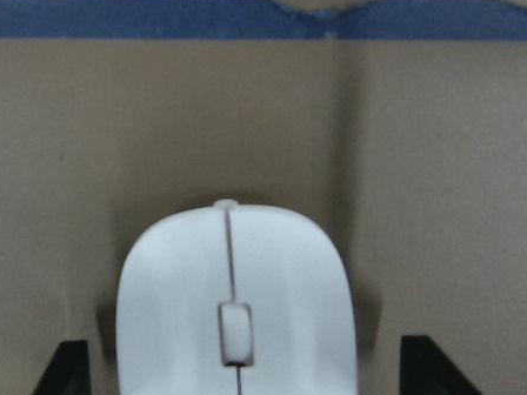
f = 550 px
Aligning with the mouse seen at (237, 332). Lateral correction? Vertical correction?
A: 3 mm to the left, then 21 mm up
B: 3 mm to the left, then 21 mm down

A

